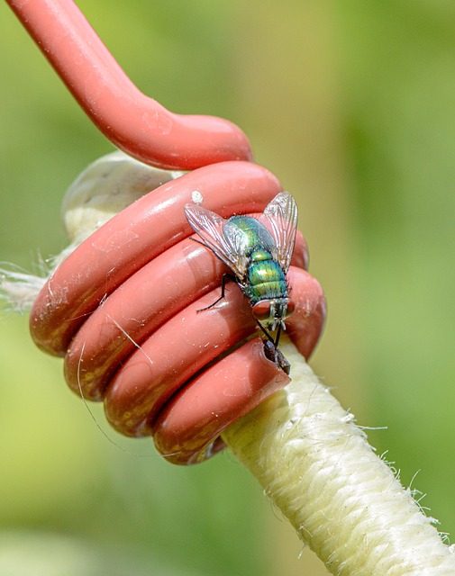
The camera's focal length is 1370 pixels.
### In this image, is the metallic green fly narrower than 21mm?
Yep.

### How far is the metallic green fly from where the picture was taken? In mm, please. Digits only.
103

